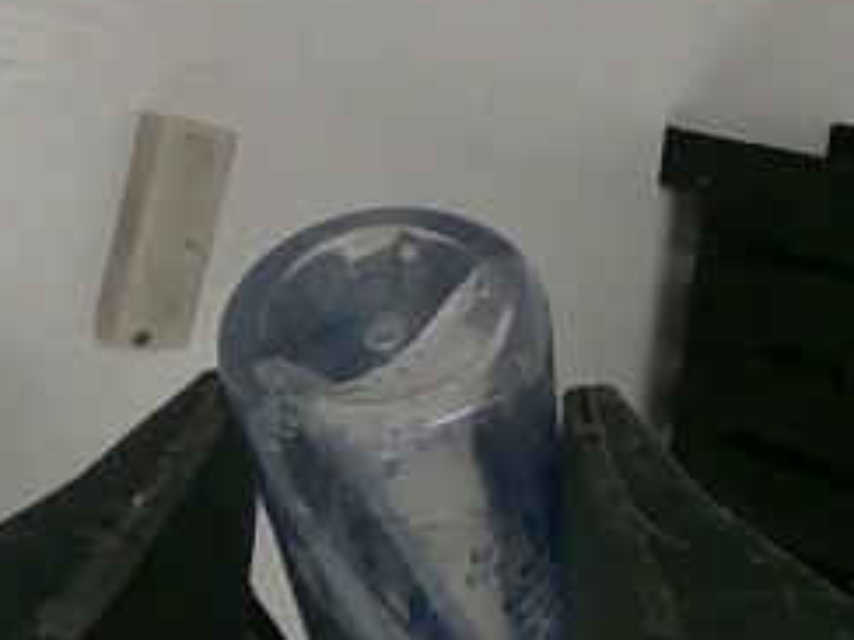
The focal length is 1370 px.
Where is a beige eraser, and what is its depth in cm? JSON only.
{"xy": [180, 159], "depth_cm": 31.2}
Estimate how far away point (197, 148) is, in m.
0.314
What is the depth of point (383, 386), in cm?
14.1
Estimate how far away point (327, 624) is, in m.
0.155
